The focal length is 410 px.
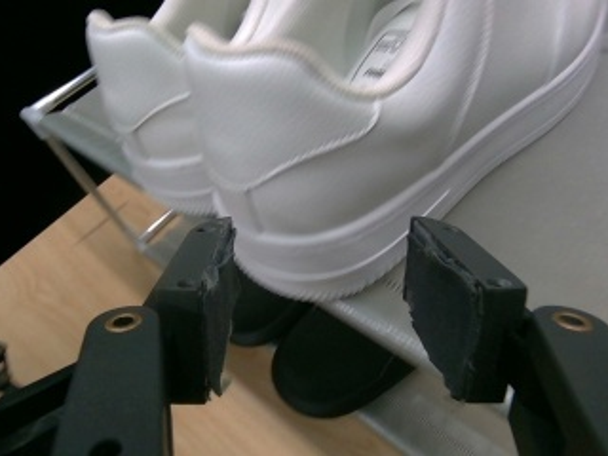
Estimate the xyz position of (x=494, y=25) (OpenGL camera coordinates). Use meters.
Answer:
(0.070, 0.075, -0.154)

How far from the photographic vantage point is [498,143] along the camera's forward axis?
18.8 centimetres

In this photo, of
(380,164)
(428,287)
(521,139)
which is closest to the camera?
(428,287)

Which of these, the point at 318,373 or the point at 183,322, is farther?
the point at 318,373

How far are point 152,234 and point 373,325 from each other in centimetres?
39.9

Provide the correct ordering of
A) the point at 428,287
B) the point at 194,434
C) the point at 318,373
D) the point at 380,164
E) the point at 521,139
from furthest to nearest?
the point at 194,434, the point at 318,373, the point at 521,139, the point at 380,164, the point at 428,287

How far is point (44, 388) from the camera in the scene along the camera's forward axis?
6.5 cm

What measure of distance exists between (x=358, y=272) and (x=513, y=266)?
0.214 feet

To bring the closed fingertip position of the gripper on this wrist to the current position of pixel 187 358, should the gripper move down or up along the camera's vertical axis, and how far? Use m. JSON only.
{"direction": "down", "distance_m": 0.017}

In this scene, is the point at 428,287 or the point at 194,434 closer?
the point at 428,287

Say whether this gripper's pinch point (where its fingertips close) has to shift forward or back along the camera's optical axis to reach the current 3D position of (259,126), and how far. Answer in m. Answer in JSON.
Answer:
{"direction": "forward", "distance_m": 0.018}

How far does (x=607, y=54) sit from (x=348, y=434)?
1.011 ft

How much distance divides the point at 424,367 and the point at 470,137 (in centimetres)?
9.2

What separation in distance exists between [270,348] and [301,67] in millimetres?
305

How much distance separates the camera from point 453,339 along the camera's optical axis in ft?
0.27

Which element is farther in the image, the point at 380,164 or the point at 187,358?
the point at 380,164

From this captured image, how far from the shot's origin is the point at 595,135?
0.685 ft

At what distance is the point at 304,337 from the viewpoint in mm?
343

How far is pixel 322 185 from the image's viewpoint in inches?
5.53

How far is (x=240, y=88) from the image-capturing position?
12.5 cm

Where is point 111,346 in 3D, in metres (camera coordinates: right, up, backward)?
(-0.030, -0.018, -0.062)

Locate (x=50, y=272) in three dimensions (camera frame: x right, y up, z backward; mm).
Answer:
(-318, -56, -503)

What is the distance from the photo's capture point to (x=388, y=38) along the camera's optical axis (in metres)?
0.20

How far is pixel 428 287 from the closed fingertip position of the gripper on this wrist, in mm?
32

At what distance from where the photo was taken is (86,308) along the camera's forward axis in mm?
455

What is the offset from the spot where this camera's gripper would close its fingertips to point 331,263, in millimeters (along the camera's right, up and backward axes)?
(6, -7, -44)
